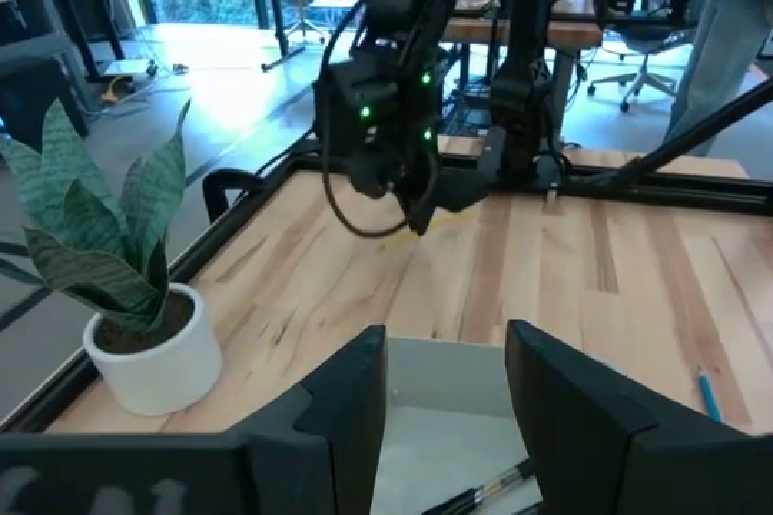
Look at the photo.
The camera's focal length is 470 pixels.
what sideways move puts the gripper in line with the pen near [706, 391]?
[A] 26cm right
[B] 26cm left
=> A
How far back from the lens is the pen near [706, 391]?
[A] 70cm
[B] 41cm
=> B
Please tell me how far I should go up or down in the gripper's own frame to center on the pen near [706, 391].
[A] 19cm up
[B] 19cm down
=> B
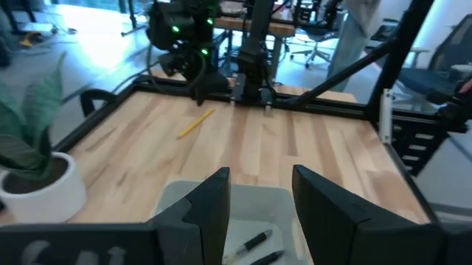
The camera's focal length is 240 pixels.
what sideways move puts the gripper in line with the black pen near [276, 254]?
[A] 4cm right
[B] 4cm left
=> A
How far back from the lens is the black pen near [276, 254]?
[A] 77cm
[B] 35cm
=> B
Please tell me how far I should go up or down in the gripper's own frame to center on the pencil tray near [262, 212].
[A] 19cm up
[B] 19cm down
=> B
